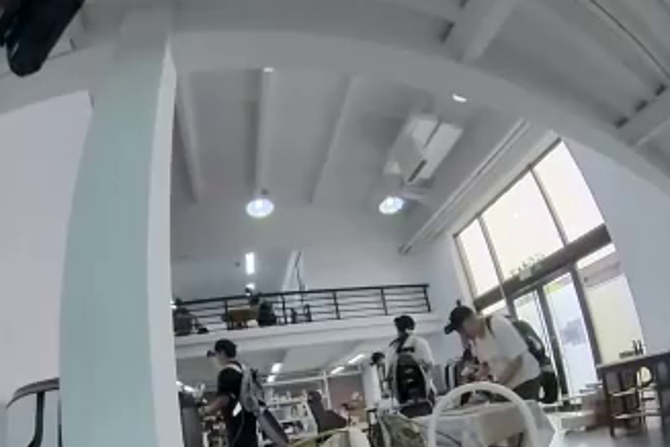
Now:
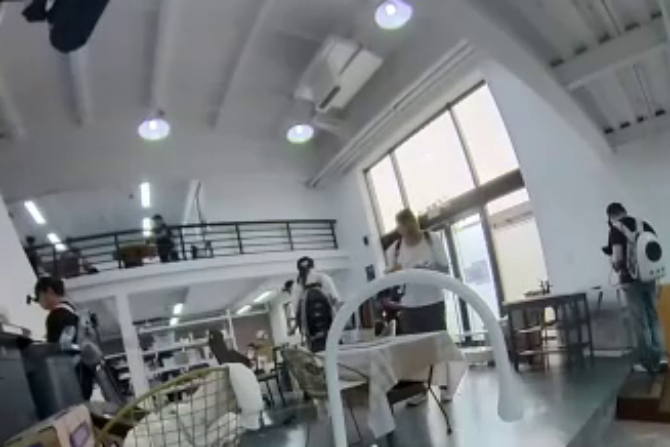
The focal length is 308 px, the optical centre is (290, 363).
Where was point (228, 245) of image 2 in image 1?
[325, 310]
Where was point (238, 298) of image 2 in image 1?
[333, 359]
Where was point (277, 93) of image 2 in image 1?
[368, 169]
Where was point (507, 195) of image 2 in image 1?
[595, 252]
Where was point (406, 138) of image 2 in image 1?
[492, 201]
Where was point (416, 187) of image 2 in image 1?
[506, 249]
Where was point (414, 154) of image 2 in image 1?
[502, 216]
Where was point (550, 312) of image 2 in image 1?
[644, 373]
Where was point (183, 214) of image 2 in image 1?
[283, 281]
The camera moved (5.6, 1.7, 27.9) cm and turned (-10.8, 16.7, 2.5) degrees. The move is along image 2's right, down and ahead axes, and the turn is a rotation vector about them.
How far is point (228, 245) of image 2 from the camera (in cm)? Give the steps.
Same point in image 1: (325, 310)
Lens distortion: small
Corrected for the turn = (325, 310) rotated by (10.8, -16.7, -2.5) degrees = (230, 247)
Disparity in x = 230 − 228 = 2 px, too small to triangulate
Estimated depth ≈ 568.6 cm
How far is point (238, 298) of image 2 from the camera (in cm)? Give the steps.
Same point in image 1: (333, 359)
Lens distortion: small
Corrected for the turn = (333, 359) rotated by (10.8, -16.7, -2.5) degrees = (241, 300)
Disparity in x = 241 − 238 = 3 px, too small to triangulate
Estimated depth ≈ 641.3 cm
